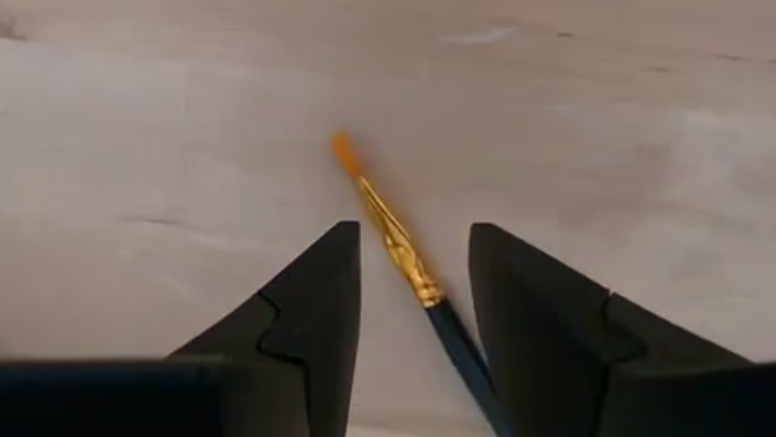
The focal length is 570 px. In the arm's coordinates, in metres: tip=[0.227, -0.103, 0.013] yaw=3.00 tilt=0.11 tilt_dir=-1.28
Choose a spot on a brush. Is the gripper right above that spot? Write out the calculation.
Brush: pixel (405, 252)
Where the gripper would land: (414, 208)
Gap right in the picture ~ -0.002 m
Gap up in the picture ~ -0.011 m
Picture right, in the arm's axes = (cos(yaw), sin(yaw)) = (cos(3.00), sin(3.00)) = (-0.990, 0.141)
Picture up, in the arm's axes = (-sin(yaw), cos(yaw)) = (-0.141, -0.990)
Move = gap right * picture right + gap up * picture up = -0.002 * (-0.990, 0.141) + (-0.011) * (-0.141, -0.990) = (0.004, 0.011) m
Target = tip + move = (0.227, -0.103) + (0.004, 0.011) = (0.231, -0.092) m
Length of the move = sqrt(0.004**2 + 0.011**2) = 0.012 m
Lined up (within 0.02 m)? 0.012 < 0.02, so yes
